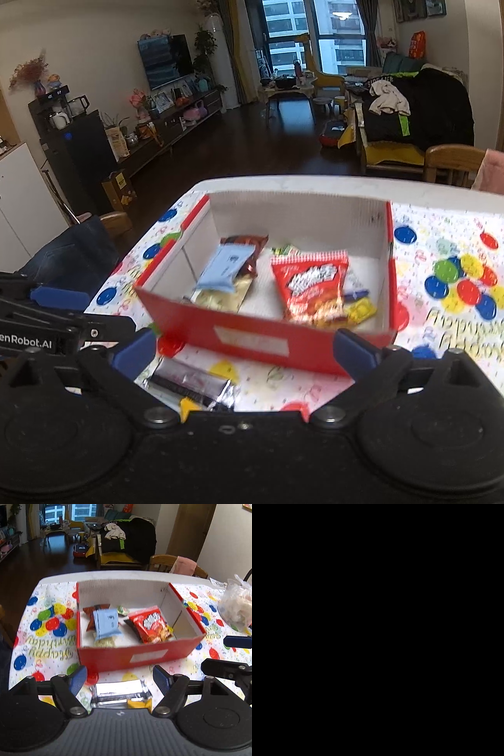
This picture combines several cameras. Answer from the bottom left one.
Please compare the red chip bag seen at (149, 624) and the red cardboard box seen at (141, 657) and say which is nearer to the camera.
Going with the red cardboard box.
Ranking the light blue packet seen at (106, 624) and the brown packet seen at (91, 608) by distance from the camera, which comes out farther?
The more distant is the brown packet.
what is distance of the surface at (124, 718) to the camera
Roughly 55 millimeters.
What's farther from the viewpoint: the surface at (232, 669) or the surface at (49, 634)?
The surface at (49, 634), I'd say.
